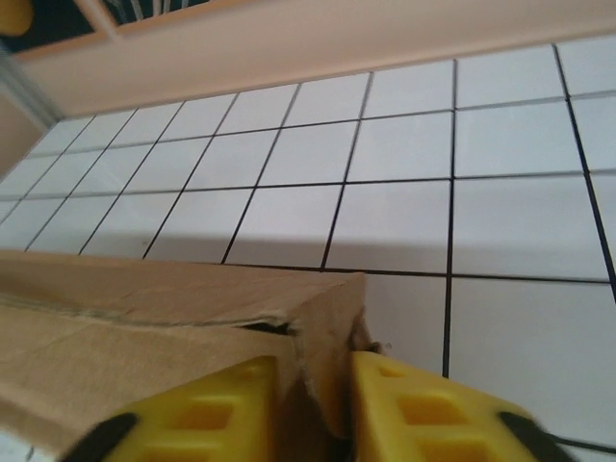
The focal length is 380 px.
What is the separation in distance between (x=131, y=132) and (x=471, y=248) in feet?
1.725

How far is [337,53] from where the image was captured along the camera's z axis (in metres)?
0.514

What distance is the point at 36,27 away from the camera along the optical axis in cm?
60.9

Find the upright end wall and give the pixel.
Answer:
[332,327]

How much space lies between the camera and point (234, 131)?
0.496 m

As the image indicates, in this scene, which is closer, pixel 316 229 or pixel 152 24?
pixel 316 229

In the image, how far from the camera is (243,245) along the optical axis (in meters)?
0.363

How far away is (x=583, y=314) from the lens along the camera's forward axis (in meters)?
0.235

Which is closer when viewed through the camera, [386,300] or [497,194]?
[386,300]

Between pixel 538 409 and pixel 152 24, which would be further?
pixel 152 24

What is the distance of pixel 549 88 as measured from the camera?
36.8 centimetres

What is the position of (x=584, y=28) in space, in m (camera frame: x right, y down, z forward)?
(0.303, -0.226, 0.413)

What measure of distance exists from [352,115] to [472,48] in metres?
0.175

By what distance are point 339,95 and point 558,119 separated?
239mm

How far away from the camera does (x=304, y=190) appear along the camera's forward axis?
38.4cm

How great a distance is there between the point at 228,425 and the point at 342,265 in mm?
255

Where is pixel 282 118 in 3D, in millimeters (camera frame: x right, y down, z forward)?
(-32, -146, 478)

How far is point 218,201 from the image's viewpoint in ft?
1.363
